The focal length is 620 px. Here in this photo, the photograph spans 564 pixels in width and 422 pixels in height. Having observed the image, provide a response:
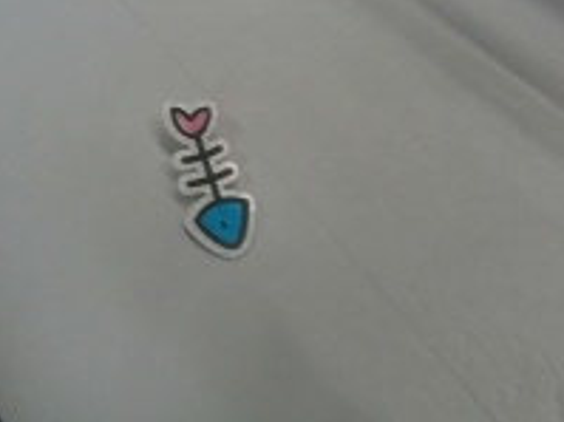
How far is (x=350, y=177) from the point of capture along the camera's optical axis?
20.1 cm

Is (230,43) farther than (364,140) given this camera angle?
Yes

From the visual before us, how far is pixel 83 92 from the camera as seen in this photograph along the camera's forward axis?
8.68 inches

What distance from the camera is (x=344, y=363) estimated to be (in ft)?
0.56

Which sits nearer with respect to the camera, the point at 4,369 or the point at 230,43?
the point at 4,369

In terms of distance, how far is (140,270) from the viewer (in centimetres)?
18.6

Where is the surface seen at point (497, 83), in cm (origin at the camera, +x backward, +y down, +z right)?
(-21.9, -4.4, 7.4)

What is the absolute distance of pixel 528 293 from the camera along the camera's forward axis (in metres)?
0.18

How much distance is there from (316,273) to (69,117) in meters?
0.10

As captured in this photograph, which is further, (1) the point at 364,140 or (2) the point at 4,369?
(1) the point at 364,140

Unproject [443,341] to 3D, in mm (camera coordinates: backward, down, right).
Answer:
(-175, 36, 45)

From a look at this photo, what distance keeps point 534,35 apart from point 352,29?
6.5 centimetres

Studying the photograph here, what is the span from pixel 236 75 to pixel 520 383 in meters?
0.14

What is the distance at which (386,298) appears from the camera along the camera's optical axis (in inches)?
7.13

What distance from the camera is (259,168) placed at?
204 mm

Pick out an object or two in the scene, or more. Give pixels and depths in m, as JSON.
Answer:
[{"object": "sticker", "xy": [211, 179], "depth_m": 0.200}]

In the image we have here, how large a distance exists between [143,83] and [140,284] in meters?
0.08

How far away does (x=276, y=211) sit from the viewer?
0.20 metres
